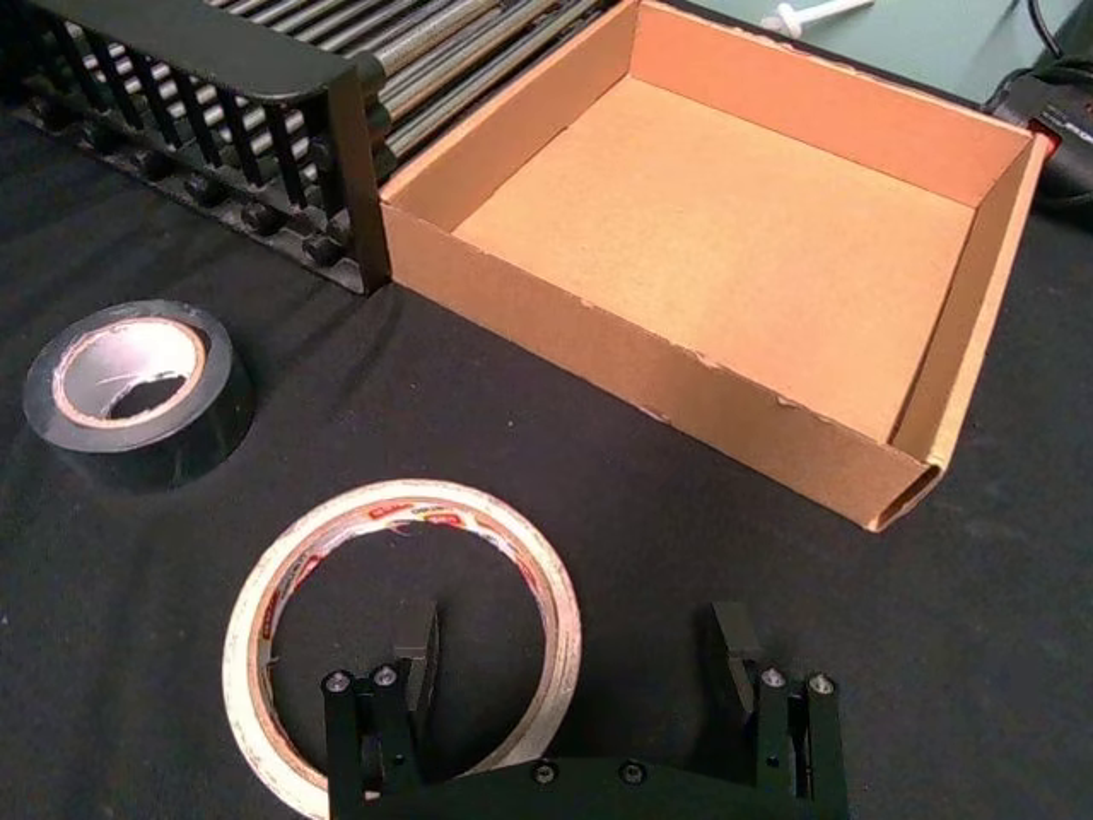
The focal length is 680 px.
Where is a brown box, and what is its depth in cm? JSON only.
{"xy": [757, 238], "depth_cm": 29.1}
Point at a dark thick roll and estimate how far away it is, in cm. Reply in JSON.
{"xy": [139, 393], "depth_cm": 22.8}
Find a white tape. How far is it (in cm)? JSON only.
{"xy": [373, 508], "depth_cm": 20.2}
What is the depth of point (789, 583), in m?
0.202
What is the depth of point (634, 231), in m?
0.289
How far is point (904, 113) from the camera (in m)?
0.305
